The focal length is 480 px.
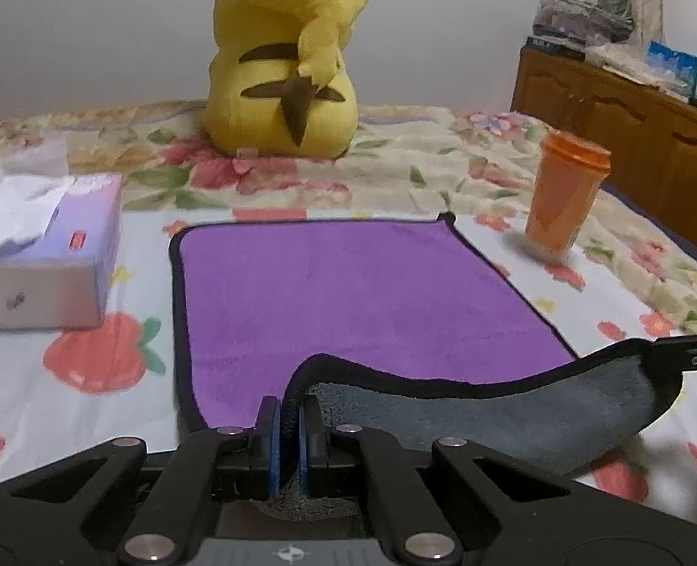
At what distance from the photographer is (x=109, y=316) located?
305 millimetres

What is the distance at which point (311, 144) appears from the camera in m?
0.68

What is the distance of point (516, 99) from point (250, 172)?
173.5 cm

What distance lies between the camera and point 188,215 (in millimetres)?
456

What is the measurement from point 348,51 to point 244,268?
1531mm

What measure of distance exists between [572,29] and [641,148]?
0.61 m

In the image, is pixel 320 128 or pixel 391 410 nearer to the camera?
pixel 391 410

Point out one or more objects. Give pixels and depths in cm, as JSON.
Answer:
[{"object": "wooden cabinet", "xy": [671, 156], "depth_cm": 123.7}, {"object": "orange lidded cup", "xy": [566, 198], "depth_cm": 46.4}, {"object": "flowered bed sheet", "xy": [2, 405], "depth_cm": 21.5}, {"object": "yellow plush toy", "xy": [289, 42], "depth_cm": 61.9}, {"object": "purple towel", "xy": [340, 297], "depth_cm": 36.8}, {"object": "tissue box", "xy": [47, 265], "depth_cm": 25.5}]

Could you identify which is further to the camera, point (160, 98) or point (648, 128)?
point (160, 98)

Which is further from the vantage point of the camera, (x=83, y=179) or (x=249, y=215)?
(x=249, y=215)

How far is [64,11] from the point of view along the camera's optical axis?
119.0 cm

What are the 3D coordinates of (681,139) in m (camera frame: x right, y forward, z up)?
(1.077, 1.187, 0.457)

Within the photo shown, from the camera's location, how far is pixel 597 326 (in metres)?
0.41

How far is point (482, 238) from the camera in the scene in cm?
52.6

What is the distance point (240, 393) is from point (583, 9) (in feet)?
6.44

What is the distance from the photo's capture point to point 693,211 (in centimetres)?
118.7

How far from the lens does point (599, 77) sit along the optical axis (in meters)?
1.46

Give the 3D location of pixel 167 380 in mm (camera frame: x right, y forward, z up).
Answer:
(-107, 265, -58)
